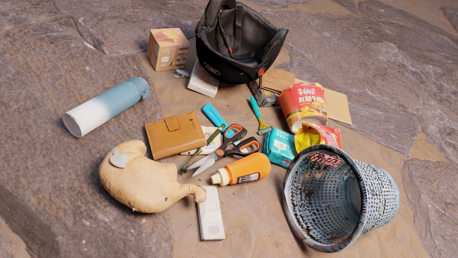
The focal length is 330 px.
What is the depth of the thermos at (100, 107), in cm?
79.4
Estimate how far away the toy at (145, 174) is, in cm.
68.5
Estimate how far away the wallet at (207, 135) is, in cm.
83.5
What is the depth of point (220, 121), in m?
0.875
